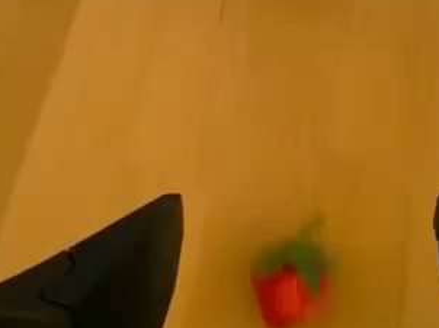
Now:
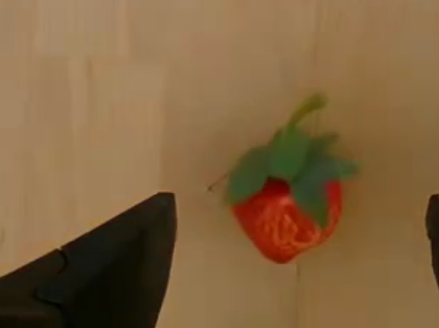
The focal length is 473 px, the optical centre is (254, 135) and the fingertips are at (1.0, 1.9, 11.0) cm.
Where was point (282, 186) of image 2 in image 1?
[292, 270]
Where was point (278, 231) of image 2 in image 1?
[285, 302]
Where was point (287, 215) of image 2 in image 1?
[293, 290]
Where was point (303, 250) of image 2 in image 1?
[301, 321]
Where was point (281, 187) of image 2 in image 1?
[291, 271]
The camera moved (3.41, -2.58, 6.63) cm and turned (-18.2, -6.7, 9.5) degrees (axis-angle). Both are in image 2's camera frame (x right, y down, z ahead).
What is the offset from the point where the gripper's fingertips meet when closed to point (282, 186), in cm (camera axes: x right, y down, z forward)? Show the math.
Match in image 1: (292, 270)
Lens distortion: small
Without the rotation = (292, 270) rotated by (18.2, 6.7, -9.5) degrees = (355, 105)
Parallax in y = 105 - 186 = -81 px
Pixels from centre = 105 - 135 = -30 px
Depth = (focal length * move down - pixels from centre * move ahead) / parallax = (473 * (-2.58) - (-30) * 6.63) / (-81) = (-1220.34 - (-198.9)) / (-81) = -1021.44 / (-81) = 12.6 cm
Right of the camera = (x - centre x) * depth / focal length = (282 - 254) * 12.6 / 473 = 0.7 cm
Down from the camera = (y - centre y) * depth / focal length = (186 - 135) * 12.6 / 473 = 1.4 cm
From the fingertips = (right, down, depth) - fingertips = (0.7, 1.4, 12.6) - (1.0, 1.9, 11.0) = (-0.3, -0.5, 1.6) cm
Between the fingers? no
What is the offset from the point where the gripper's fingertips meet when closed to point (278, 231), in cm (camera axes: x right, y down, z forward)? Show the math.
Match in image 1: (285, 302)
Lens distortion: small
Without the rotation = (285, 302) rotated by (18.2, 6.7, -9.5) degrees = (352, 136)
Parallax in y = 136 - 231 = -95 px
Pixels from centre = 136 - 135 = 1 px
Depth = (focal length * move down - pixels from centre * move ahead) / parallax = (473 * (-2.58) - 1 * 6.63) / (-95) = (-1220.34 - 6.63) / (-95) = -1226.97 / (-95) = 12.9 cm
Right of the camera = (x - centre x) * depth / focal length = (278 - 254) * 12.9 / 473 = 0.7 cm
Down from the camera = (y - centre y) * depth / focal length = (231 - 135) * 12.9 / 473 = 2.6 cm
From the fingertips = (right, down, depth) - fingertips = (0.7, 2.6, 12.9) - (1.0, 1.9, 11.0) = (-0.3, 0.7, 1.9) cm
Between the fingers? no
